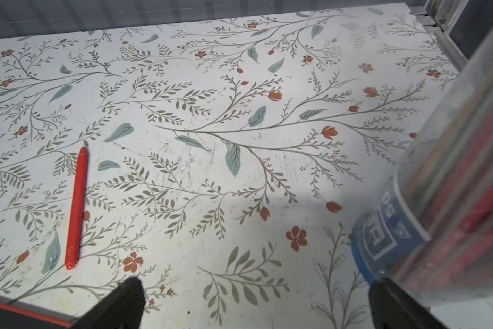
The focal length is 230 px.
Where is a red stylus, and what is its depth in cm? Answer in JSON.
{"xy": [82, 159], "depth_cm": 22.8}
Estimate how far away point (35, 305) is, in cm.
16.5
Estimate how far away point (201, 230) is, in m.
0.189
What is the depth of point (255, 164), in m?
0.219
